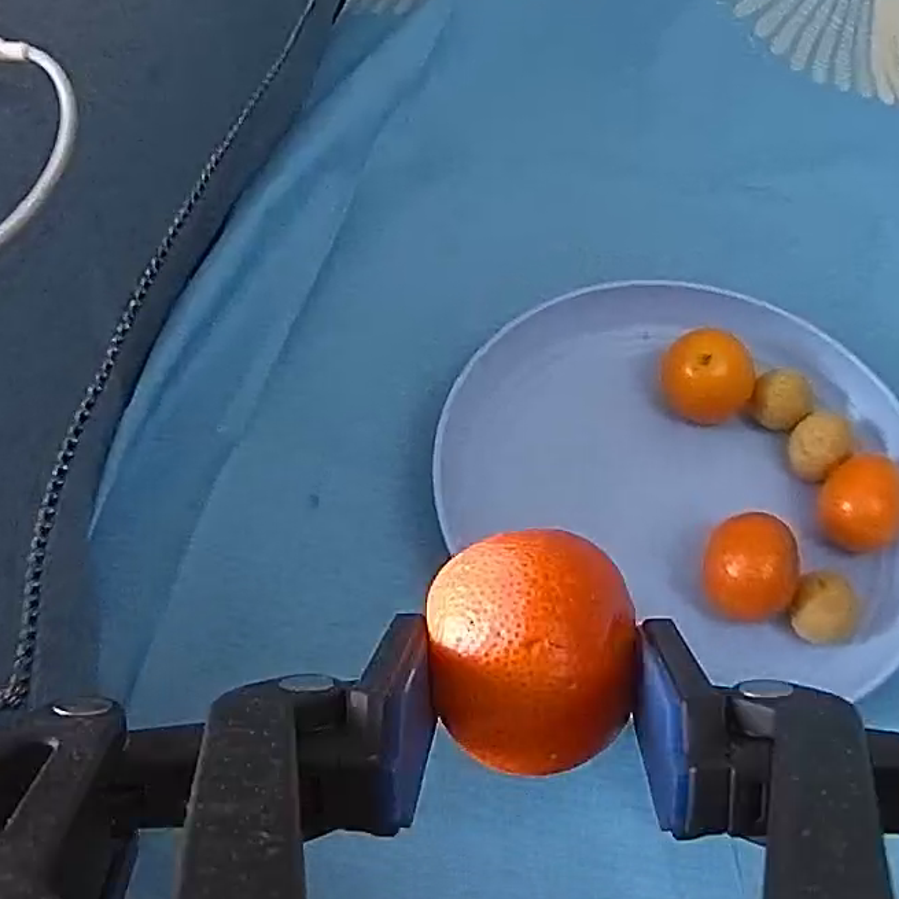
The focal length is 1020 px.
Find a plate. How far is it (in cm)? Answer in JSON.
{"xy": [556, 434], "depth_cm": 39.2}
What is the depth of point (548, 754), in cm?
12.8
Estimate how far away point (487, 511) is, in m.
0.363
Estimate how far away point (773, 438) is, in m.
0.406
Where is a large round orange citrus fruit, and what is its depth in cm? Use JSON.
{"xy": [708, 378], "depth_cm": 39.2}
